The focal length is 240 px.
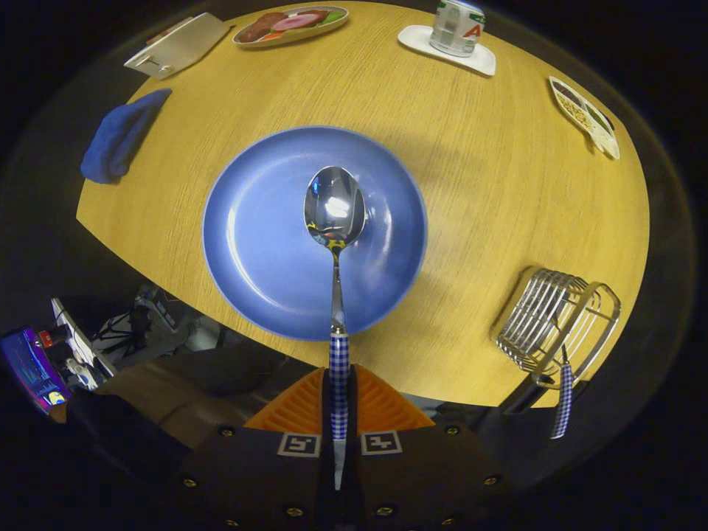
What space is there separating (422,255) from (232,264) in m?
0.177

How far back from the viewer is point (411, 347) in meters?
0.231

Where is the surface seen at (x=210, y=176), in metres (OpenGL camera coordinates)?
(-0.161, 0.119, -0.223)

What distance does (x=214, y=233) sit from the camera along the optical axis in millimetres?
204

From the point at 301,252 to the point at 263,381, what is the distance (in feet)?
0.940

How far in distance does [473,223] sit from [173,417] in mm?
392

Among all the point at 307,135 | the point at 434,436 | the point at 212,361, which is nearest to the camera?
the point at 434,436

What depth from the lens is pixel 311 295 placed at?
0.221 metres

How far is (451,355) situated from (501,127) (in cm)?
30.1

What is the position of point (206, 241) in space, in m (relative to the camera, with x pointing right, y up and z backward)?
(-0.139, 0.028, -0.198)

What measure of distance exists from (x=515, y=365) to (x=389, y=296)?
8.13 inches

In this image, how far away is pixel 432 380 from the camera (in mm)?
235

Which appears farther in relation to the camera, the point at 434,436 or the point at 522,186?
the point at 522,186

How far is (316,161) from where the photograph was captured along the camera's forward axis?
0.203 meters

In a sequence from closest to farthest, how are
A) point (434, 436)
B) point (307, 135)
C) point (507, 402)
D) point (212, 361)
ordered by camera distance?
point (434, 436) < point (307, 135) < point (507, 402) < point (212, 361)

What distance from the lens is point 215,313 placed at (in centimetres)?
24.3

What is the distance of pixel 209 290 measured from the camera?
24.1 cm

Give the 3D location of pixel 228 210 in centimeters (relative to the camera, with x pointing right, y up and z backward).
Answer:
(-12.1, 6.3, -20.7)

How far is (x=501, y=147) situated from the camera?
19.5 centimetres

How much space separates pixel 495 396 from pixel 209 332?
3.896ft

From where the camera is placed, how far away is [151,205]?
0.235 meters

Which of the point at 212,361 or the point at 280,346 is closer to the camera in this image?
the point at 280,346

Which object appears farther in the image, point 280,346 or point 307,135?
point 280,346
